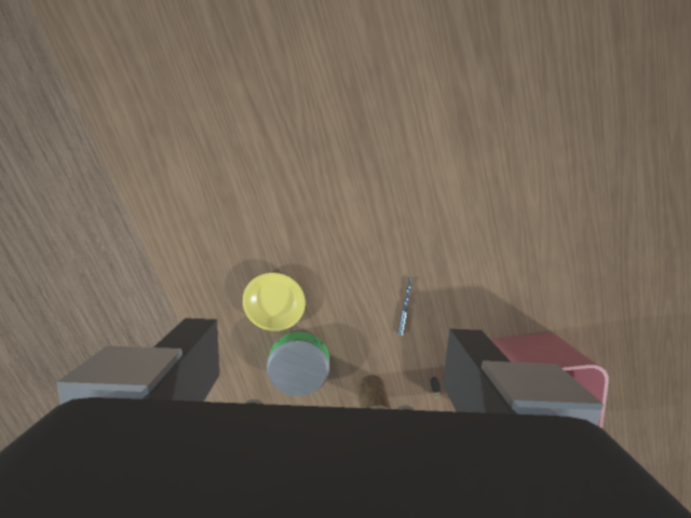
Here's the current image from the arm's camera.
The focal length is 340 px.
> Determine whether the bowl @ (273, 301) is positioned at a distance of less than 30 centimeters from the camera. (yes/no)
No.
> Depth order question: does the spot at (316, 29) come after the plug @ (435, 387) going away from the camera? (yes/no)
No.
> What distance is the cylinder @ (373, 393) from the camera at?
Approx. 45.8 centimeters.
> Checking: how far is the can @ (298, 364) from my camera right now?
Approx. 44.8 centimeters.
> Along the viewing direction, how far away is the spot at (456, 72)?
Approx. 39.8 centimeters.
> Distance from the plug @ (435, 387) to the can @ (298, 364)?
Approx. 20.5 centimeters.
